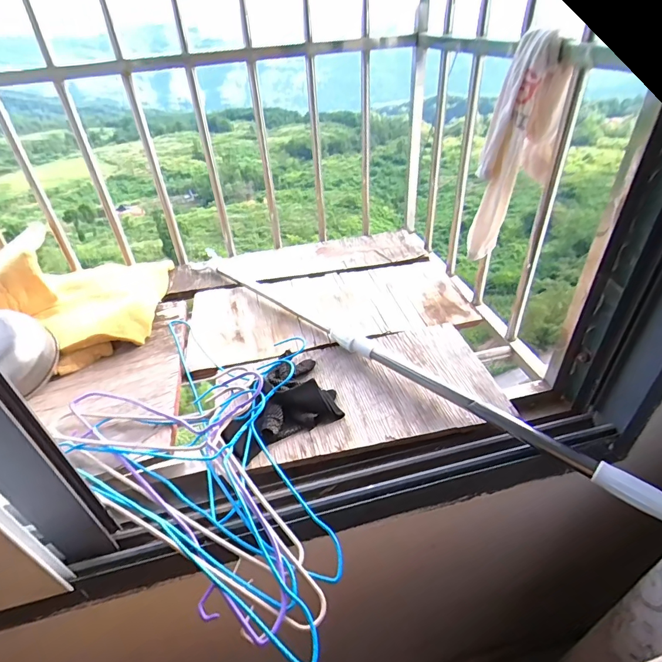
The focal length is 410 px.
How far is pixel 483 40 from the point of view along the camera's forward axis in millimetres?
615

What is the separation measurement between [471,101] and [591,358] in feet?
1.486

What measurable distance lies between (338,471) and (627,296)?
399 mm

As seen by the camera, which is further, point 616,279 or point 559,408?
point 559,408

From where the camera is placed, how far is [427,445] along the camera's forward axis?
0.548m

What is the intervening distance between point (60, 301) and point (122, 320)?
20.9 cm

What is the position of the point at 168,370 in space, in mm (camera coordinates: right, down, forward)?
(-260, 62, 656)

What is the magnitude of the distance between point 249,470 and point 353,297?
1.296 feet

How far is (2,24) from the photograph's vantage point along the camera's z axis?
90.3 cm

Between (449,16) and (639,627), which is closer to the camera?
(639,627)

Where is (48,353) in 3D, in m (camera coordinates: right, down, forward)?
(-0.449, 0.036, 0.654)

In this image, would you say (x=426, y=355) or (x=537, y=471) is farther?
(x=426, y=355)

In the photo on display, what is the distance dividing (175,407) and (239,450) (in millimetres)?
130

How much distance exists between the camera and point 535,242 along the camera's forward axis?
592 millimetres

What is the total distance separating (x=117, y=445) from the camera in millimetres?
523

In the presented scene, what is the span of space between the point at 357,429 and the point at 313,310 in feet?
0.962

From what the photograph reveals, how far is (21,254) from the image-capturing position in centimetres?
72.7

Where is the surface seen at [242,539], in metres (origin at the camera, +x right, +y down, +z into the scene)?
(-0.093, 0.219, 0.432)

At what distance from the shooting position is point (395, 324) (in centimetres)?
72.5

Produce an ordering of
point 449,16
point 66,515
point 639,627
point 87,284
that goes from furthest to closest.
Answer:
point 87,284 > point 449,16 > point 639,627 > point 66,515

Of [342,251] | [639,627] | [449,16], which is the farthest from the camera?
[342,251]

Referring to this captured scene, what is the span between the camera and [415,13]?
80.0 cm

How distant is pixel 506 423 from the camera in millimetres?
511
